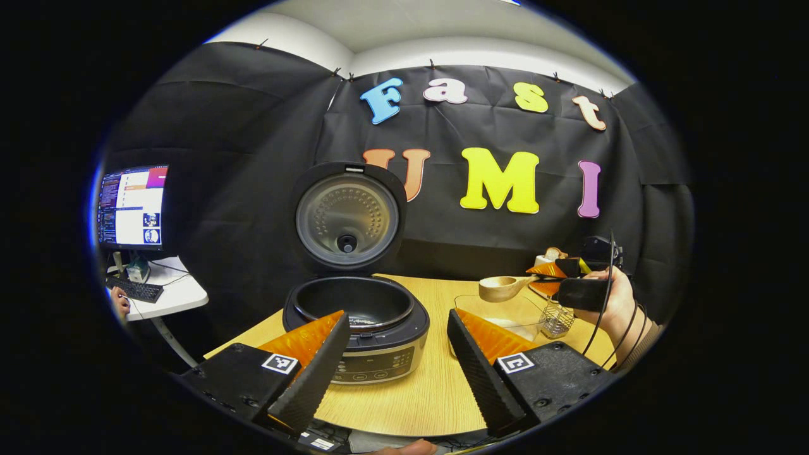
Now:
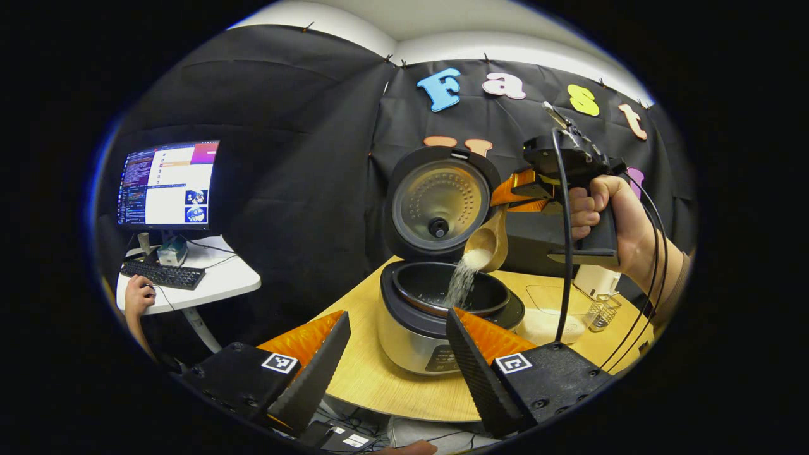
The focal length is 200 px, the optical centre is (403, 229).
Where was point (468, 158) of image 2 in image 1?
[364, 171]
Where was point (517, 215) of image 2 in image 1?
[456, 222]
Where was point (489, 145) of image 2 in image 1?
[427, 154]
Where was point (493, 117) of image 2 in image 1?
[432, 125]
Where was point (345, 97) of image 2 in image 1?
[289, 115]
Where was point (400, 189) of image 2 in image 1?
[302, 207]
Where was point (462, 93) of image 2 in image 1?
[403, 103]
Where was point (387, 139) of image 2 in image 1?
[328, 156]
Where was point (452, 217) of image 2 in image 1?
[361, 231]
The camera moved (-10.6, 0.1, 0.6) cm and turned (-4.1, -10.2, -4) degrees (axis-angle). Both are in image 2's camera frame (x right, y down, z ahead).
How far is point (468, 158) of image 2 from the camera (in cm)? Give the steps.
In image 1: (364, 171)
Lens distortion: too large to triangulate
Depth by eye ~ 30.0 cm
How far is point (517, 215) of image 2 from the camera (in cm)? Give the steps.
In image 1: (456, 222)
Lens distortion: too large to triangulate
Depth by eye ~ 71.0 cm
